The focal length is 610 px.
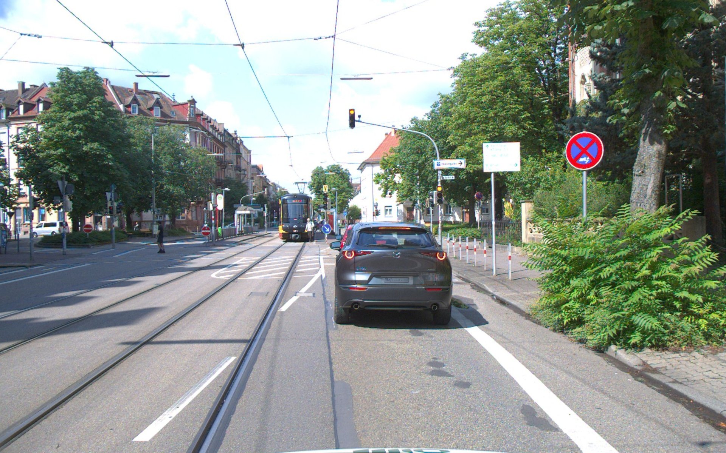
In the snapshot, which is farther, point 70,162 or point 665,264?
point 70,162

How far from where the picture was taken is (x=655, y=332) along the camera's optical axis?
7.31 meters

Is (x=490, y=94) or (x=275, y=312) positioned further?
(x=490, y=94)

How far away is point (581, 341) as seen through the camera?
8.26 metres

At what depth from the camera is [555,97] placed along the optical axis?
37.6m

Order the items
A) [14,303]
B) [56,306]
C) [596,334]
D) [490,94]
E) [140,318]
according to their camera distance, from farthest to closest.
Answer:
1. [490,94]
2. [14,303]
3. [56,306]
4. [140,318]
5. [596,334]

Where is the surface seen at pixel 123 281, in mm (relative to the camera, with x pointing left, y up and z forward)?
(6717, -1532, 16683)

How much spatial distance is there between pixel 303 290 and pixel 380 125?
16.0 metres

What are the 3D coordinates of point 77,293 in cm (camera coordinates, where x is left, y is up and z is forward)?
(675, -155, 1412)

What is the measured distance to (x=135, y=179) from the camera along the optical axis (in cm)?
5430

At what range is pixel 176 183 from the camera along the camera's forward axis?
68690mm

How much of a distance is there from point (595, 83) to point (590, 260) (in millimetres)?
6011

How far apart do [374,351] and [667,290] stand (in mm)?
3690

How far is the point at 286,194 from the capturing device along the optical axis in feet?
156

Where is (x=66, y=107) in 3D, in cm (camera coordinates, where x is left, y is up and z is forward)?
(2342, 855, 4731)

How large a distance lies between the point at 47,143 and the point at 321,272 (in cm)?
3667

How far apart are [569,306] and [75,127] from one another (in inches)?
1809

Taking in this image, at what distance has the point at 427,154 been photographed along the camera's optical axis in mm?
47806

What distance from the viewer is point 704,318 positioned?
7343 millimetres

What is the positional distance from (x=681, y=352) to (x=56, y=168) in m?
48.4

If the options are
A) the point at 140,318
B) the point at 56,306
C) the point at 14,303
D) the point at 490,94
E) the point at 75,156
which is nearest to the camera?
the point at 140,318

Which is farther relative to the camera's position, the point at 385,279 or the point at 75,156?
the point at 75,156

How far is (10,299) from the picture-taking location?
13.4 m
